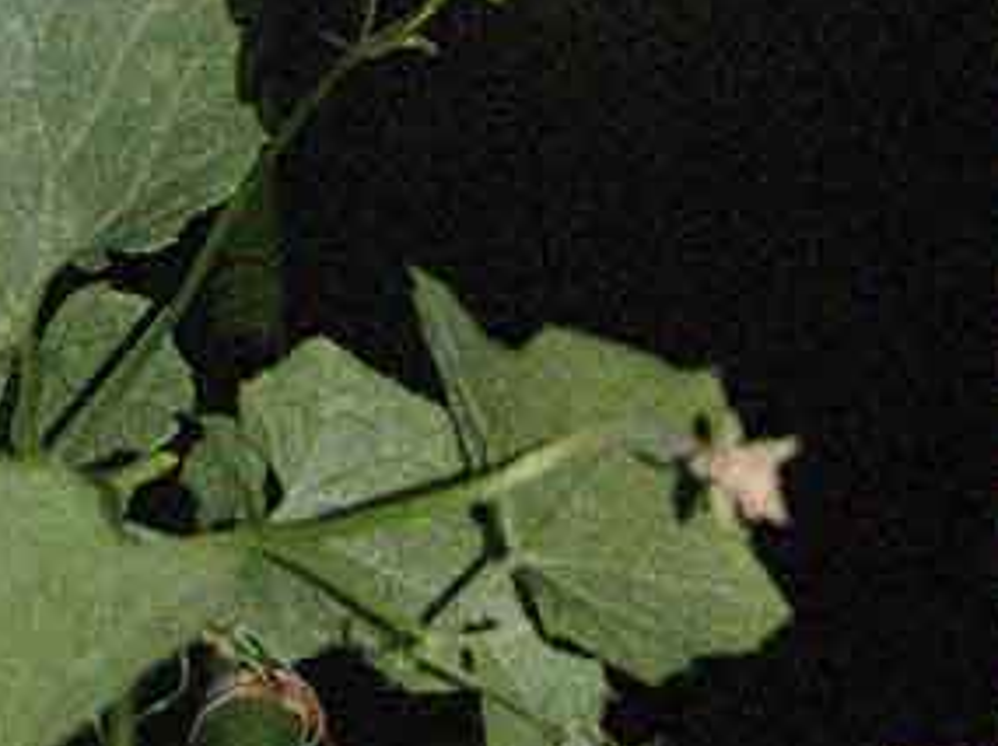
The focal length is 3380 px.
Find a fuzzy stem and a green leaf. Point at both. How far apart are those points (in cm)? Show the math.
Fuzzy stem: at (236, 211), depth ≈ 92.6 cm
Green leaf: at (607, 502), depth ≈ 94.2 cm
Gap in the image plane ≈ 13.1 cm
Depth gap = 94.2 - 92.6 = 1.6 cm
Distance = √(gap in the image plane² + depth gap²) = √(13.1² + 1.6²) = 13.2 cm
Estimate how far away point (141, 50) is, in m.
1.011
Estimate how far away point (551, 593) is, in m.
0.981
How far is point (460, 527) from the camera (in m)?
1.011
